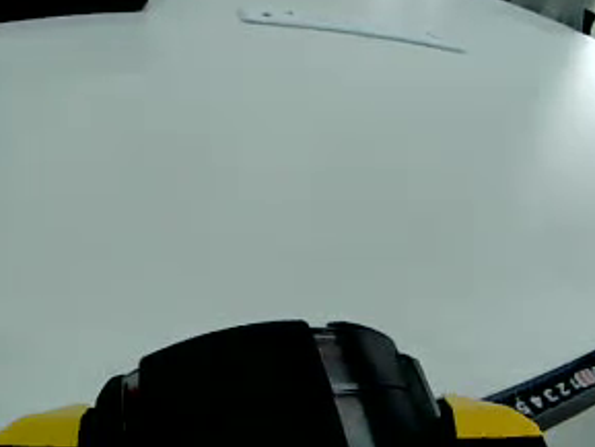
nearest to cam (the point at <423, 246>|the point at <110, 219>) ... point at <110, 219>
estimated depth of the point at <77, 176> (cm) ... 22
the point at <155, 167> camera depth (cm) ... 23
